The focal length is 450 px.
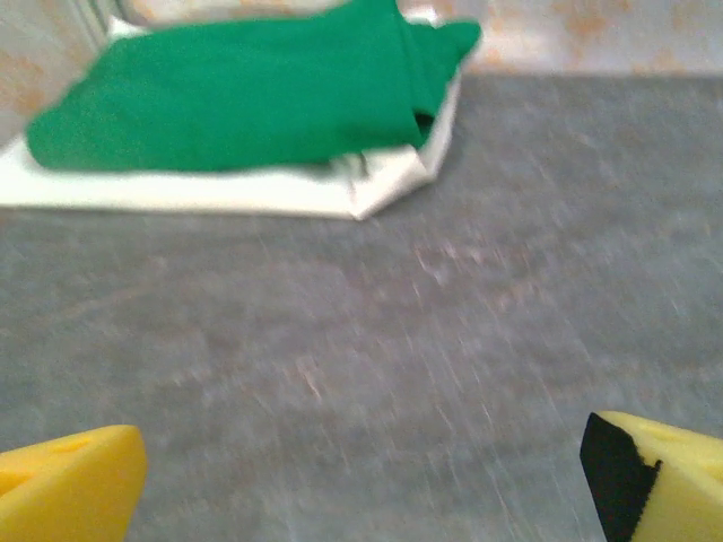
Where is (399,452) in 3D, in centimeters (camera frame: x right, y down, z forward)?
(1.7, 7.0, 17.1)

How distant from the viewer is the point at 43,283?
9.63 inches

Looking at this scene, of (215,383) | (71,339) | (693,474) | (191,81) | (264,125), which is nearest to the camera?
(693,474)

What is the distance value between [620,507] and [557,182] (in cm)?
22.9

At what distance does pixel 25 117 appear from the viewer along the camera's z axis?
0.355 m

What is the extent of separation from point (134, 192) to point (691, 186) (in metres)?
0.338

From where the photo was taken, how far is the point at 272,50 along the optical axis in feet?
1.009

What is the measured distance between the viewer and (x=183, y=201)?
27.2 centimetres

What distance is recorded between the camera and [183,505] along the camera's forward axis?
0.163 m

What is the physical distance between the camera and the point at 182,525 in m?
0.159

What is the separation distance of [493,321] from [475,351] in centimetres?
2.0

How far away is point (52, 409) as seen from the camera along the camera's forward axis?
0.193 meters

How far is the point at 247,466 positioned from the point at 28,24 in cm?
39.9

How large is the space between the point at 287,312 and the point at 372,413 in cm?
6.7

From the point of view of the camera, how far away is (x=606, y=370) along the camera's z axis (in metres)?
0.187

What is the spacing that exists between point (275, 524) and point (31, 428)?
116mm

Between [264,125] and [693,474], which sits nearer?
[693,474]

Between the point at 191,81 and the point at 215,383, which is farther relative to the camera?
the point at 191,81

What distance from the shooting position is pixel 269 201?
263mm

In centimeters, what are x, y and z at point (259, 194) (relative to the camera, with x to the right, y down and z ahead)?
(-5.7, -4.6, 26.3)

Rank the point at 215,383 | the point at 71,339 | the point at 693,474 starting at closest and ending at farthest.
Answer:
the point at 693,474
the point at 215,383
the point at 71,339

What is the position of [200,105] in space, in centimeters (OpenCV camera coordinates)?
(-9.2, -9.8, 26.1)

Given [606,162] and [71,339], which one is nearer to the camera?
[71,339]
